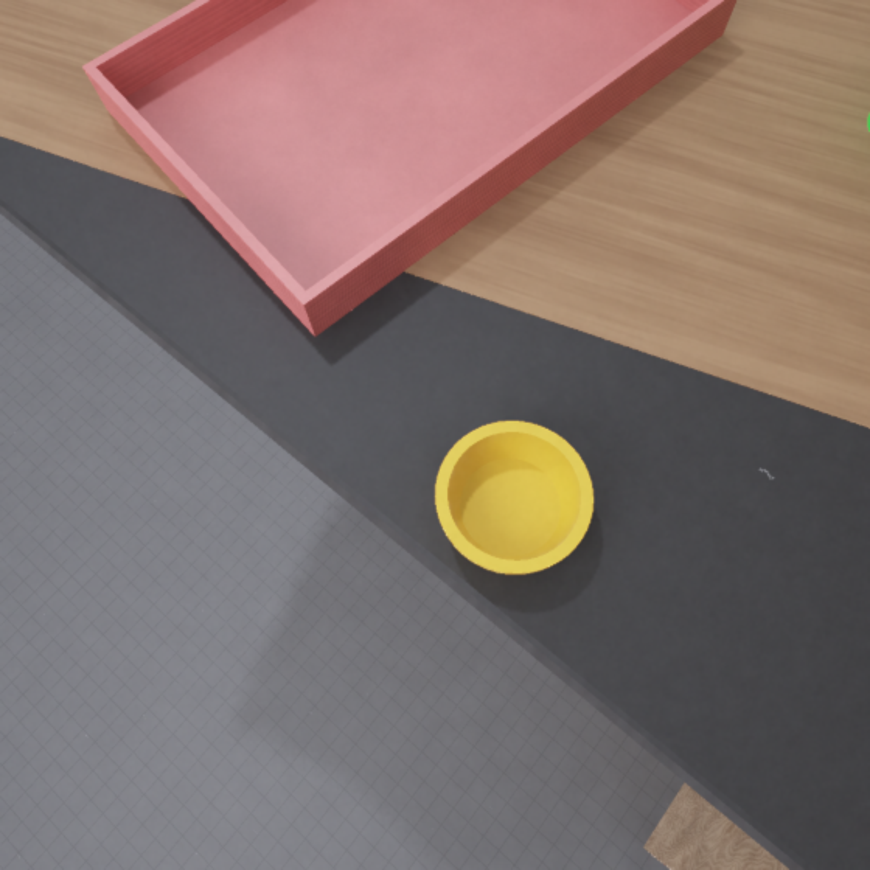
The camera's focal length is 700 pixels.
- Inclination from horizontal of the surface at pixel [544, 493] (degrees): 0
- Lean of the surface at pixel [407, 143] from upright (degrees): 90
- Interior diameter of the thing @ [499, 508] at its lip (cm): 4.6
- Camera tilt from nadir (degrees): 21
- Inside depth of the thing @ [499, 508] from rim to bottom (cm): 1.6
